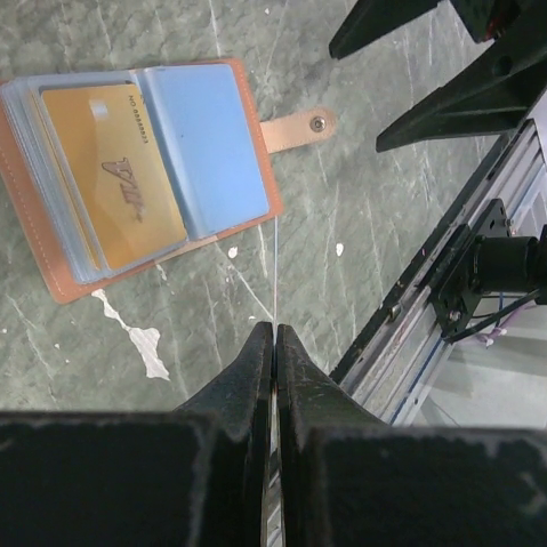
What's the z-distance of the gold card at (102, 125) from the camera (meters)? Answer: Roughly 0.216 m.
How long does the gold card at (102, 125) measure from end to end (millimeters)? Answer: Roughly 86 mm.
